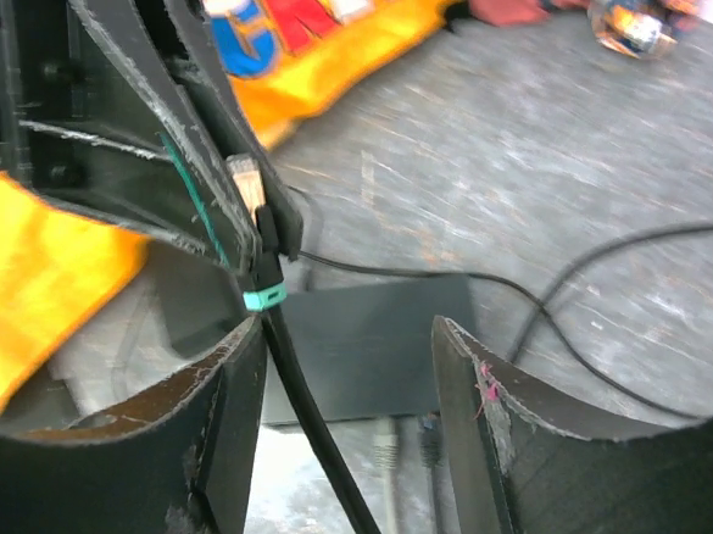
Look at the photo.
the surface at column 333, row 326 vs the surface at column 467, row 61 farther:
the surface at column 467, row 61
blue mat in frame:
no
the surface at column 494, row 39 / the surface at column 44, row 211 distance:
469 millimetres
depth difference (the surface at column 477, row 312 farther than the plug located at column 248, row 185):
242 millimetres
